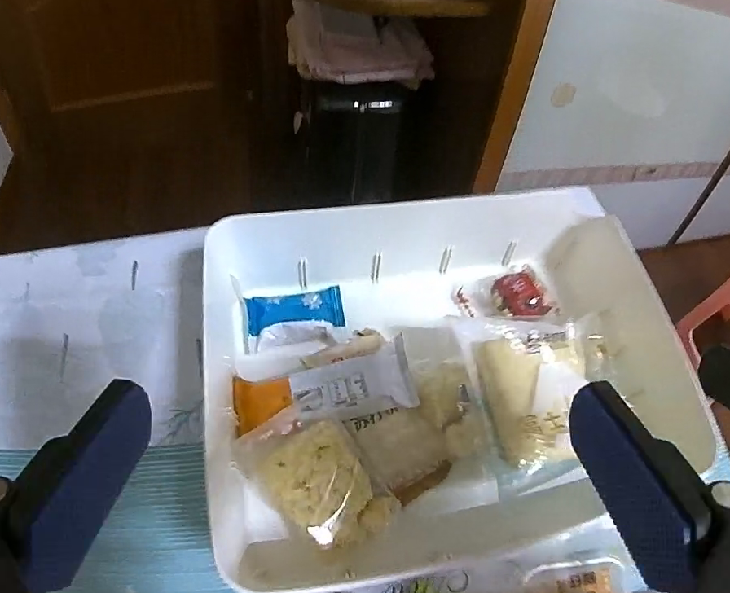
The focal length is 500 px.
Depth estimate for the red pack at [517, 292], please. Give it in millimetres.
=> 389 millimeters
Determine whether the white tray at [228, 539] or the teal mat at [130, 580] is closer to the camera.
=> The white tray
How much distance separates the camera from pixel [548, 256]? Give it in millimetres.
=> 433 millimeters
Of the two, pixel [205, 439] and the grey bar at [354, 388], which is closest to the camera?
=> Pixel [205, 439]
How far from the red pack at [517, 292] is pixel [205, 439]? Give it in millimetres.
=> 260 millimeters
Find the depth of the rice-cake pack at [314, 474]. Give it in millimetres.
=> 293 millimeters
